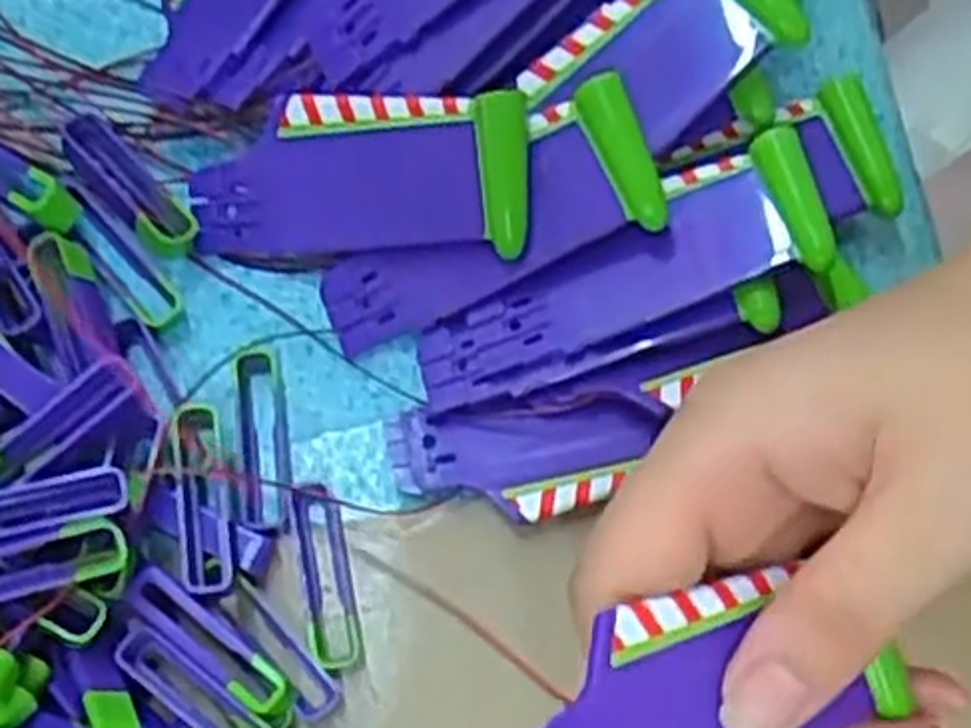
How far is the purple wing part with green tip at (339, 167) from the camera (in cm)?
31.6
